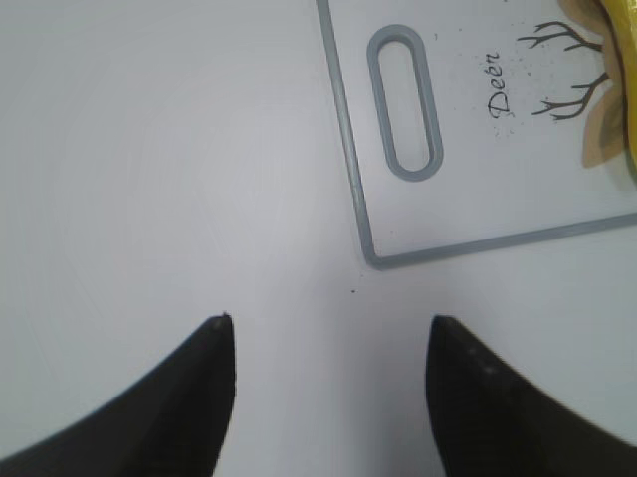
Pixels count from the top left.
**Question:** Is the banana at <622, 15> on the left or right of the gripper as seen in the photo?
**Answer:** Should be right.

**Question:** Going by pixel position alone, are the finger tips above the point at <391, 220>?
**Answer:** No.

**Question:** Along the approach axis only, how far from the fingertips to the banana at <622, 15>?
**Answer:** Approximately 9.6 inches.

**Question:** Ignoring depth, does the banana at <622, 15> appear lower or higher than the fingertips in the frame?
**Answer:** The banana at <622, 15> is higher in the frame.

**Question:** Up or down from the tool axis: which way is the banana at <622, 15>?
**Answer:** You'd move up.

